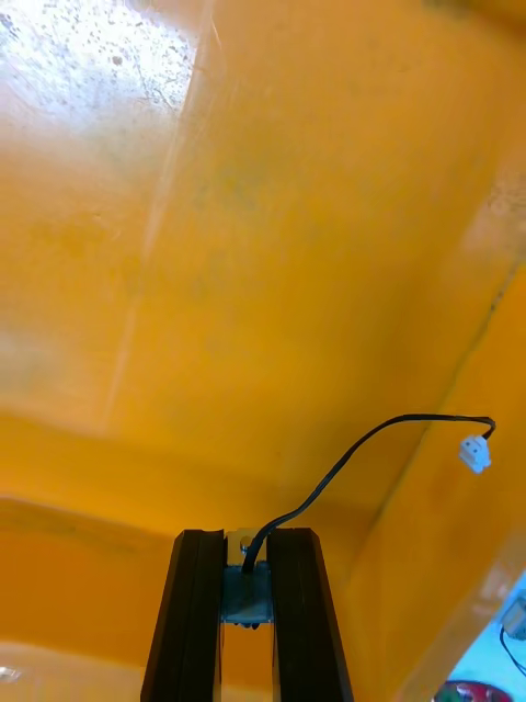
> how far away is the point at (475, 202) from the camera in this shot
177 mm.
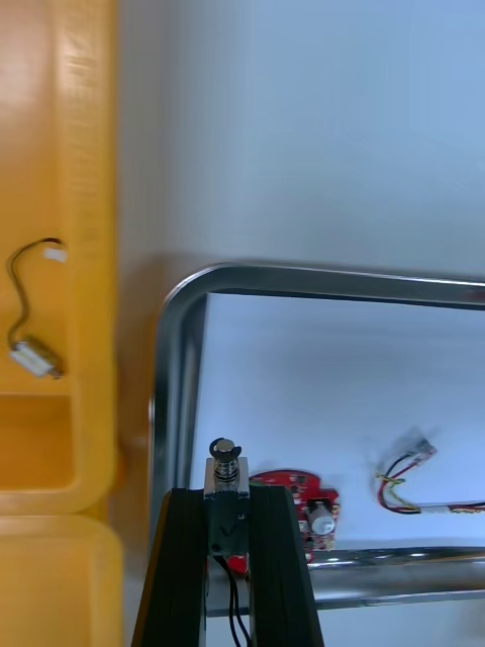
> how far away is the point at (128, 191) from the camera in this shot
195 mm.
